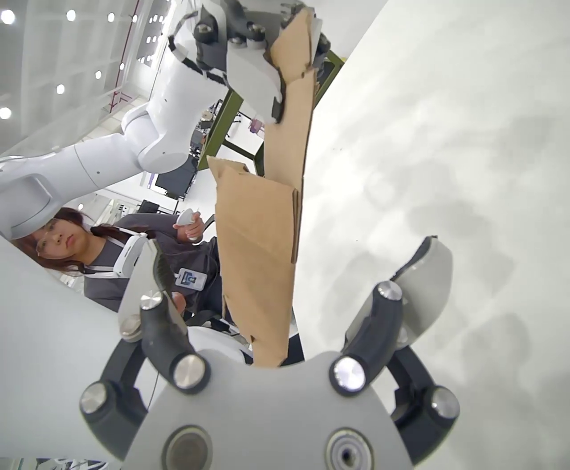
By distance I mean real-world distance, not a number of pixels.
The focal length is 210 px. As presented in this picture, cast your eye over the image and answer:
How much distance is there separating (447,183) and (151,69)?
710.0 centimetres

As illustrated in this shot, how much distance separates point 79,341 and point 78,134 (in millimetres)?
6691

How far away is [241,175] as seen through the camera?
0.406ft

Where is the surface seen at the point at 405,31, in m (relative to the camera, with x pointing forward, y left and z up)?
(0.356, -0.236, 0.354)

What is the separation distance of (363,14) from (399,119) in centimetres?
201.2

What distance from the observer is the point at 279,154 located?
0.112 m

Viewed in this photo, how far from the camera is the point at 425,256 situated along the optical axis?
0.077 meters

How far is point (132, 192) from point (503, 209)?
4.608 metres

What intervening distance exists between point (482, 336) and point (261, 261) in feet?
0.690

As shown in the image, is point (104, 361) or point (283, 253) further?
point (104, 361)

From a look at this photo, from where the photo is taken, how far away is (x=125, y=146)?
37.9 cm

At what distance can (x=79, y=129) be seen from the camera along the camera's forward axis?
15.564 feet

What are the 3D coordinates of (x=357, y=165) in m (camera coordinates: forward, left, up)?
(0.375, -0.143, 0.107)

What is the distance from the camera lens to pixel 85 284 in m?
0.761

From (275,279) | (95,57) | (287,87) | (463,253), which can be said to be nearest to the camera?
(287,87)

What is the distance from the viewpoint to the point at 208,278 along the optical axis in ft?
2.864

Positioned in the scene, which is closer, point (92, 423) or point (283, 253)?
point (92, 423)

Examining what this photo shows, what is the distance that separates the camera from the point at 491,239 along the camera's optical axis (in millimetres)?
186

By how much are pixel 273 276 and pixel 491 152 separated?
263 millimetres

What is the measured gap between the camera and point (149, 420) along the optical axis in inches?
1.92

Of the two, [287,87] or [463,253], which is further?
[463,253]

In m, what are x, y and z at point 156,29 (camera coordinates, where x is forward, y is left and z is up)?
(4.725, 2.847, 4.662)

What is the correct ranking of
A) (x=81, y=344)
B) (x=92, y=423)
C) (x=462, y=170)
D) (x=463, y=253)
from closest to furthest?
(x=92, y=423) < (x=463, y=253) < (x=462, y=170) < (x=81, y=344)
